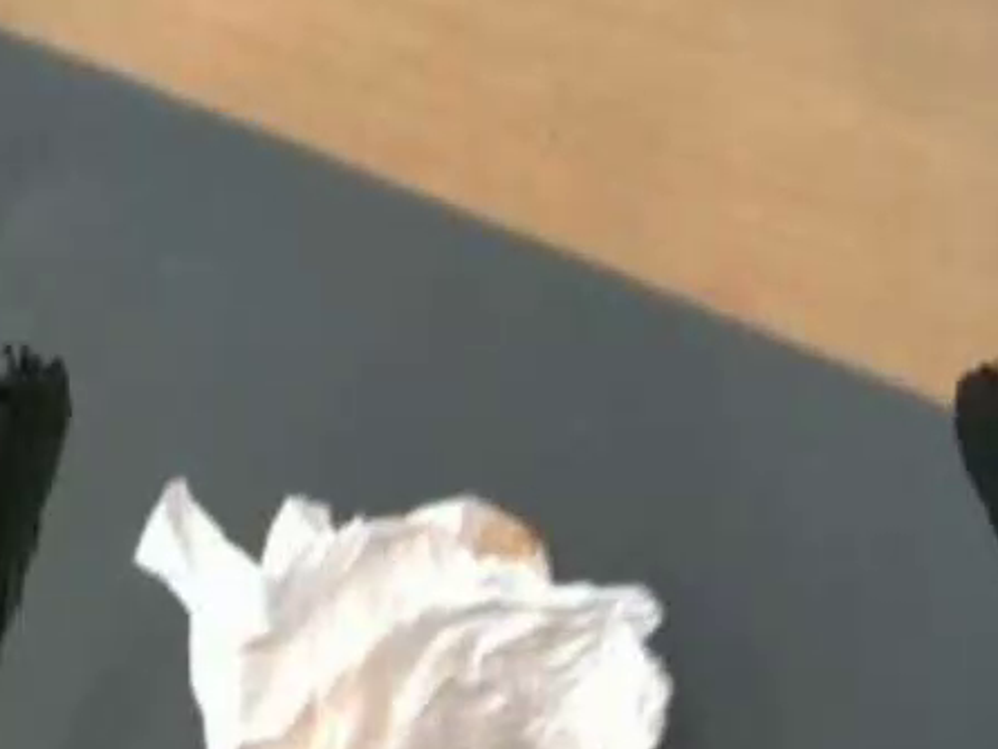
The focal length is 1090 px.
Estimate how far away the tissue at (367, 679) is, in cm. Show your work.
Actual size ~ 9.0 cm
Edges: (189, 670), (671, 696)
Size in the image = sqrt((671 - 189)**2 + (696 - 670)**2) = 483 px
Depth = focal length * actual size / size in the image = 1090 * 9.0 / 483 = 20.3 cm
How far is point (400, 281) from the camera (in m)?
0.290
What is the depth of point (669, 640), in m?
0.244
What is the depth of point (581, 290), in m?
0.300
